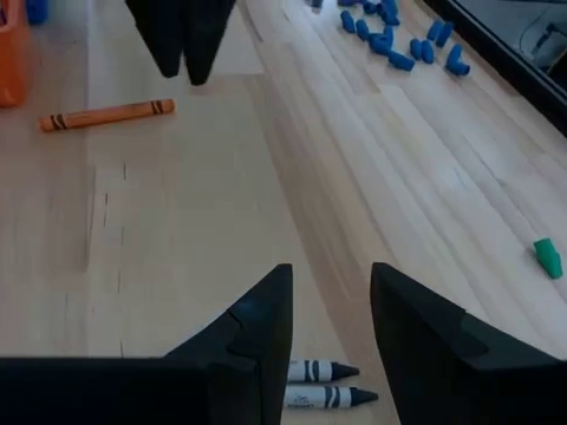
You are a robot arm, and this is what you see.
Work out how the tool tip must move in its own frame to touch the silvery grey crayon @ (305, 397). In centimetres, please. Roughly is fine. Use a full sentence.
The fingertips will meet the silvery grey crayon @ (305, 397) after a gripper-frame move of 1 cm to the left, 7 cm down and 3 cm forward.
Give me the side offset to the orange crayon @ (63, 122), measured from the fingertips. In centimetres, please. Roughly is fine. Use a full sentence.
Relative to the jaws, the side-to-side position of the orange crayon @ (63, 122) is 15 cm to the left.
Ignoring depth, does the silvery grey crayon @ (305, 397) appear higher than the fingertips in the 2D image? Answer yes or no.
No.
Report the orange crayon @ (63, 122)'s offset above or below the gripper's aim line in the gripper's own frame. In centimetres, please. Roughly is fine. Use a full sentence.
The up/down move of the end effector in its own frame that lines it up with the orange crayon @ (63, 122) is 3 cm up.
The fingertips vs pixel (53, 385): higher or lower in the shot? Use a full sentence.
The fingertips are higher in the shot.
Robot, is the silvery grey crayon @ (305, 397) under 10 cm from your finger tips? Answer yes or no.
yes
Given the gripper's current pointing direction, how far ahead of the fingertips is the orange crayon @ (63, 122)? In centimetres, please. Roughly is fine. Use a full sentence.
Along where the gripper points, the separation between its tips and the orange crayon @ (63, 122) is 14 cm.
